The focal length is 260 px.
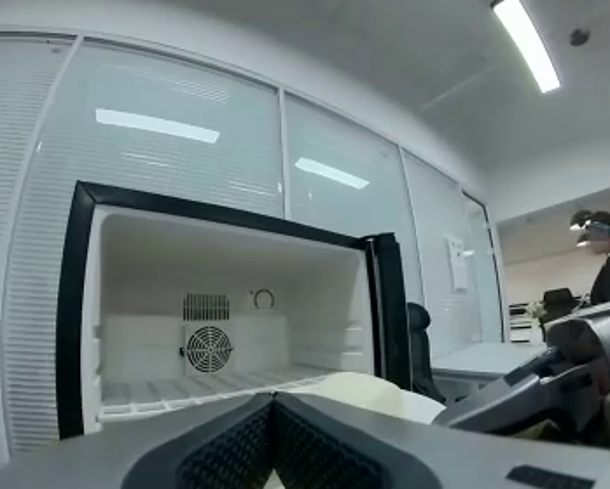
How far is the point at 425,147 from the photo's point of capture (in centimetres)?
236.5

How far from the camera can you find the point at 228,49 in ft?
4.24

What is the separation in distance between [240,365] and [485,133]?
4.20 m

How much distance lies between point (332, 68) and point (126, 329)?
84.84 inches

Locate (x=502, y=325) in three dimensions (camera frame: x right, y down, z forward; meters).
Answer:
(2.349, 0.903, 2.691)

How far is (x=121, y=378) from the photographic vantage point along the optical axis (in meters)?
0.31

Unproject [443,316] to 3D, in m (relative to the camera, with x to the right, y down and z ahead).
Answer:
(1.015, 0.511, 1.792)

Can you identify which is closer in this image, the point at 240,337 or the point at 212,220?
the point at 212,220

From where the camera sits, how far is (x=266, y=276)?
504 millimetres

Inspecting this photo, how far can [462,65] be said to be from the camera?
240.7 centimetres

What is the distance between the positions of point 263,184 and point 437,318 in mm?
1493

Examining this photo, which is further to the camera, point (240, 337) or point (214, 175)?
point (214, 175)

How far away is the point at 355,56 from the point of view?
212.2 cm

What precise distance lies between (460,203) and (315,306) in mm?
2686

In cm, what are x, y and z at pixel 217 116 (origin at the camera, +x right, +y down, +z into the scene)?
(-39.1, -60.4, 112.5)

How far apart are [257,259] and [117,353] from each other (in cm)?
26.0

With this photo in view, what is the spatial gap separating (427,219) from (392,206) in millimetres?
458

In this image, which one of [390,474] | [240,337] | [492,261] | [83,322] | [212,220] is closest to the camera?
[390,474]

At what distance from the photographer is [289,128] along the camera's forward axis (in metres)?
1.36

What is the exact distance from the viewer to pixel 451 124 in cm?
301.9

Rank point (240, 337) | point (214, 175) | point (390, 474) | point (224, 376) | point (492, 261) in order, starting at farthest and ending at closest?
point (492, 261)
point (214, 175)
point (240, 337)
point (224, 376)
point (390, 474)

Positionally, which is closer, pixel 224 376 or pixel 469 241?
pixel 224 376

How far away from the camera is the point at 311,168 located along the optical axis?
137.3cm
